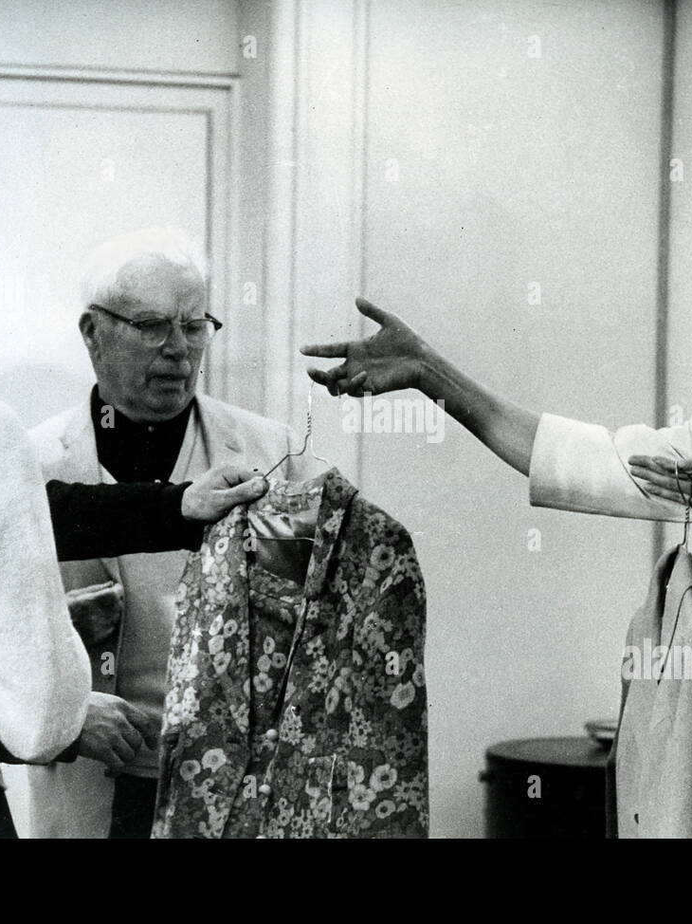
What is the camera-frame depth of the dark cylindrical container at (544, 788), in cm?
264.3
